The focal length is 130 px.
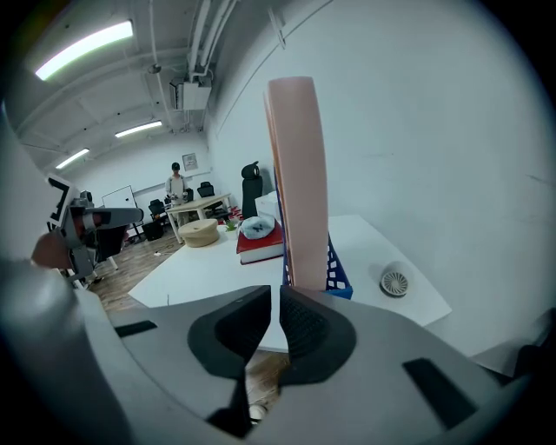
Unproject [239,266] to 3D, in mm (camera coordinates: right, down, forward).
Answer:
(-123, 151, 408)

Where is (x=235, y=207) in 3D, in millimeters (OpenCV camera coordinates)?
(-808, -257, 2514)

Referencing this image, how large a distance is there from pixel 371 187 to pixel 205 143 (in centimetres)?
526.2

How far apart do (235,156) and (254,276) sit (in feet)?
7.031

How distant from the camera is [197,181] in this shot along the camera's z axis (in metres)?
4.255

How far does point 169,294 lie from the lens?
0.298 metres

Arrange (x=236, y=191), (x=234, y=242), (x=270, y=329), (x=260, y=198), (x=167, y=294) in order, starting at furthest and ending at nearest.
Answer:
1. (x=236, y=191)
2. (x=260, y=198)
3. (x=234, y=242)
4. (x=167, y=294)
5. (x=270, y=329)

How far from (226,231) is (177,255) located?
25.9 cm

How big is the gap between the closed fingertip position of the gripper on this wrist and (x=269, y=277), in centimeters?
26.2

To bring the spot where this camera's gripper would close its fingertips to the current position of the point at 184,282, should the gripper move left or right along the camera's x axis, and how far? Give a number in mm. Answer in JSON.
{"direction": "left", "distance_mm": 292}

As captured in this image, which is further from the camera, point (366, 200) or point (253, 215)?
point (253, 215)

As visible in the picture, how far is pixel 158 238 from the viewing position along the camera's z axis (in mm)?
2889

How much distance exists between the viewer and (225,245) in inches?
21.73

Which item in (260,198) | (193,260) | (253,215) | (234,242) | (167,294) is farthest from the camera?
(253,215)

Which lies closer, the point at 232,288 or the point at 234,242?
the point at 232,288

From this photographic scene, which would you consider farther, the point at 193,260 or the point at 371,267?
the point at 193,260

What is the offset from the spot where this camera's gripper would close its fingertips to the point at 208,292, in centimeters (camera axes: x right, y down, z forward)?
(-18.3, 14.7, 20.4)

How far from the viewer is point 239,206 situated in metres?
2.632

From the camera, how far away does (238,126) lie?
1599mm

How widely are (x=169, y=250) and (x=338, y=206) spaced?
3.012 meters

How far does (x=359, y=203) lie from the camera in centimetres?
66.0

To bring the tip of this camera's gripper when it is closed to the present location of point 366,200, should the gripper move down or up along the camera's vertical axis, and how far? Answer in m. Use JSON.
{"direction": "up", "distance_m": 0.160}

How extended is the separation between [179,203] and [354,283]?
323.3cm

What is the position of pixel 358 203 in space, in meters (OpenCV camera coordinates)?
(0.459, -0.093, 0.664)

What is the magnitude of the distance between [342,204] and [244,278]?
695 mm

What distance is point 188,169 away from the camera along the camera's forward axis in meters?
3.939

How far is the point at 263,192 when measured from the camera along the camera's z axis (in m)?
1.582
